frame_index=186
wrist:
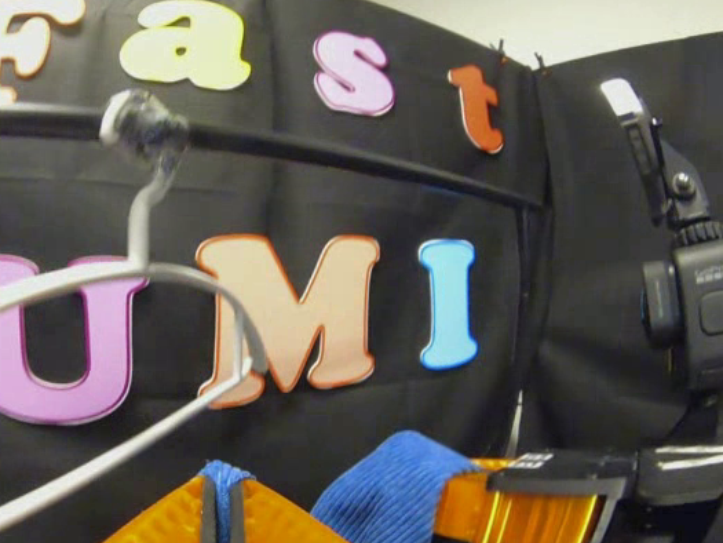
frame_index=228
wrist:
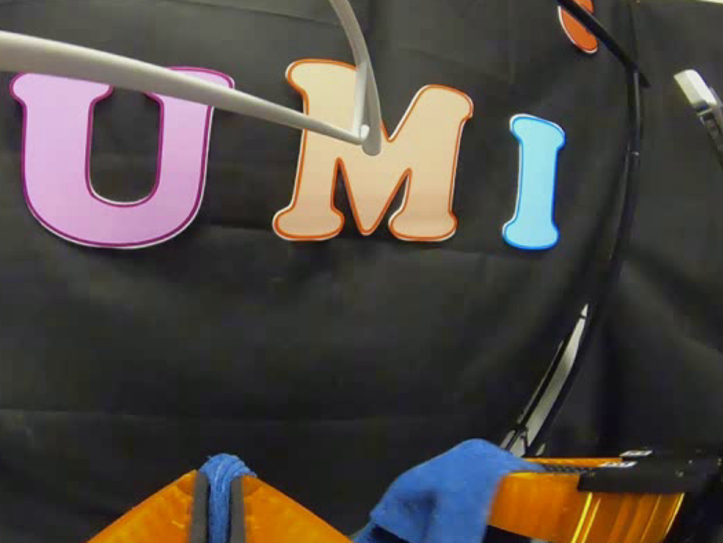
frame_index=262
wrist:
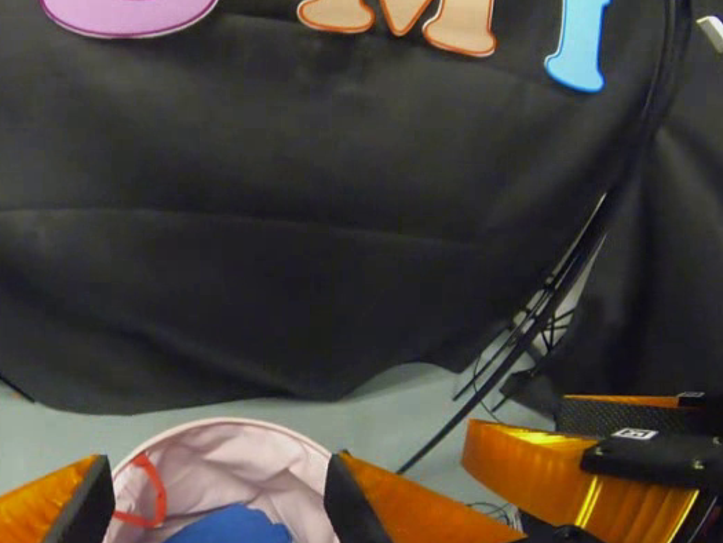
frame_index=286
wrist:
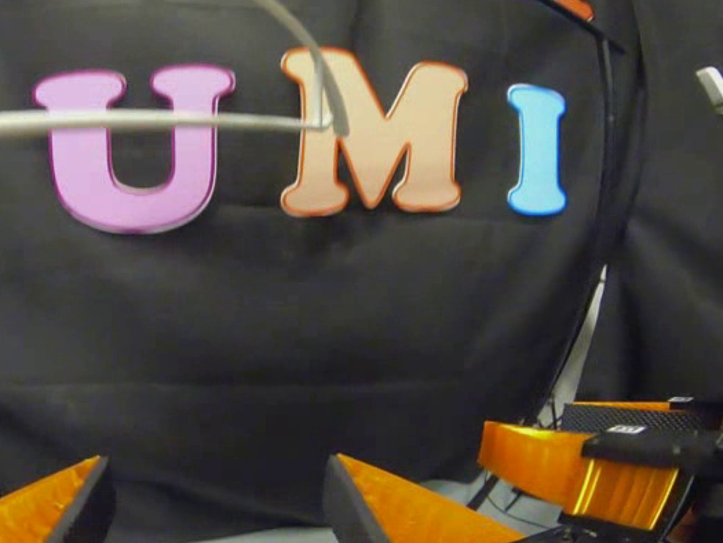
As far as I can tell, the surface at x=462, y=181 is 0.775 metres from the camera.
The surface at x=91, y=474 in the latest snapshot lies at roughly 0.108 metres from the camera.
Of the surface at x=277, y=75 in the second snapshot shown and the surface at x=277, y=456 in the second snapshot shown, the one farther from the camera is the surface at x=277, y=456 in the second snapshot shown.
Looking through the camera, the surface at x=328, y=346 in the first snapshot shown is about 0.738 metres away.
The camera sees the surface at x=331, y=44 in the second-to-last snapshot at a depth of 0.537 metres.
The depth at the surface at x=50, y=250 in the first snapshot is 0.526 metres.
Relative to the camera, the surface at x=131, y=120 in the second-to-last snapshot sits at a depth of 0.492 metres.
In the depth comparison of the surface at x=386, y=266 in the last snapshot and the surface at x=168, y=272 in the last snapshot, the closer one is the surface at x=168, y=272 in the last snapshot.
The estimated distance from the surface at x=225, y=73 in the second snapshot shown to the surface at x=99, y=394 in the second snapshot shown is 0.570 metres.
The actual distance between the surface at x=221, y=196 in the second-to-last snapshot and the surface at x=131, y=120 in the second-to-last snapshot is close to 0.180 metres.
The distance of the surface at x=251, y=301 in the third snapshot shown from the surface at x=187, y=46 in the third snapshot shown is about 0.482 metres.
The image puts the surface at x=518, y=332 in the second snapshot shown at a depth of 0.811 metres.
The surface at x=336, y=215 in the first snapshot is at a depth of 0.805 metres.
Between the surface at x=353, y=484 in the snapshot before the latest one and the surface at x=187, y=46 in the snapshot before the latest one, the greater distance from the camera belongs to the surface at x=187, y=46 in the snapshot before the latest one.
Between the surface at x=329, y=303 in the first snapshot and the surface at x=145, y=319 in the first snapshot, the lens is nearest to the surface at x=145, y=319 in the first snapshot.
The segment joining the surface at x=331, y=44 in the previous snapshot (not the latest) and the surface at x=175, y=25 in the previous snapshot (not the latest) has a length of 0.211 metres.
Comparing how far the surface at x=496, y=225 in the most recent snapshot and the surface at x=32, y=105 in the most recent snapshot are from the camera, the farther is the surface at x=496, y=225 in the most recent snapshot.
